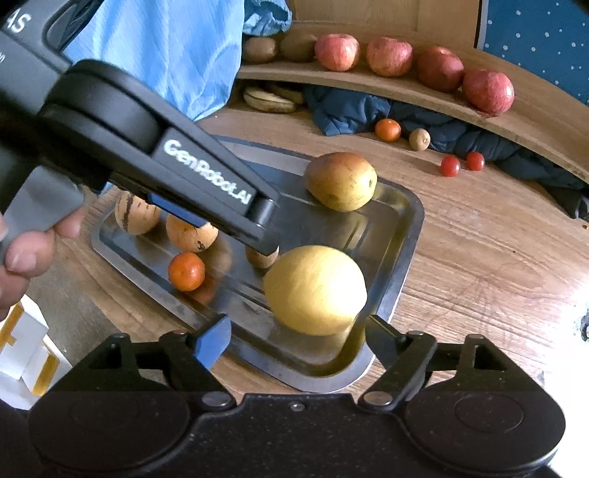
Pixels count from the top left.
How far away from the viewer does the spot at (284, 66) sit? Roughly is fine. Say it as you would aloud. Thirty-five centimetres.
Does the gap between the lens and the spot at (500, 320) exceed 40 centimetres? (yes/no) No.
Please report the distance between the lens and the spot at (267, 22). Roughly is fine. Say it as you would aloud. Thirty-two centimetres.
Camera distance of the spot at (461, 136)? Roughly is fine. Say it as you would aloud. Twenty-nine centimetres.
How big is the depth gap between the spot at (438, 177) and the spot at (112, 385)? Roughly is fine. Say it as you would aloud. Twenty-three centimetres.
